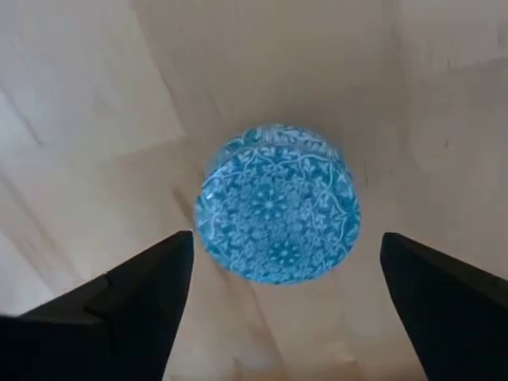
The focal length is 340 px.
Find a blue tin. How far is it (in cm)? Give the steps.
Pixel: (278, 204)
Edges: (210, 174), (356, 239)
Apparent span = √((356 − 210)² + (239 − 174)²) = 160 px
Physical span ≈ 5.5 cm
Distance = focal length × physical span / apparent span = 340 × 5.5 / 160 = 11.7 cm
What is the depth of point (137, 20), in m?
0.127
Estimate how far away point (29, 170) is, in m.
0.162
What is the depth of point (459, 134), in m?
0.142
